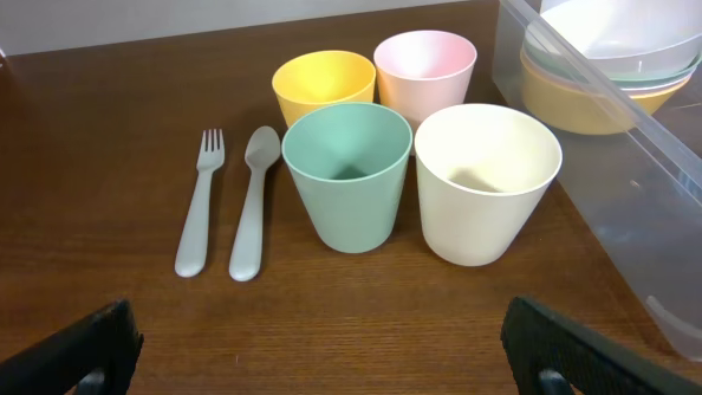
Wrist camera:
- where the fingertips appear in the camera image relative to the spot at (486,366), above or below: above
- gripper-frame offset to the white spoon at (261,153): left 0.058 meters / down 0.058 meters / forward 0.257 meters
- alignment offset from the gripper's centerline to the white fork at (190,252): left 0.099 meters / down 0.099 meters
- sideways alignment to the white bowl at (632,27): right 0.273 meters
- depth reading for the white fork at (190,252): 0.284 meters
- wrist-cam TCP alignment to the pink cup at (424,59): right 0.084 meters / up 0.024 meters
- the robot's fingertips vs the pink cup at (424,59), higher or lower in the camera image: lower
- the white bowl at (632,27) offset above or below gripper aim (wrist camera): up 0.048 meters
